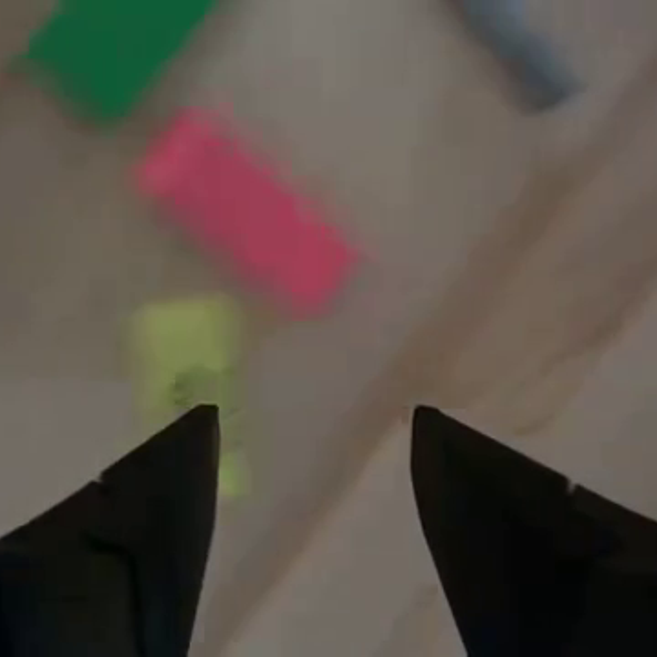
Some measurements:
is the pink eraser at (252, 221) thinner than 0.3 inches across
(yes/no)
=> no
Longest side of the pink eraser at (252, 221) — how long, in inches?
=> 2.1
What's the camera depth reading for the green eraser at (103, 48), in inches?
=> 4.4
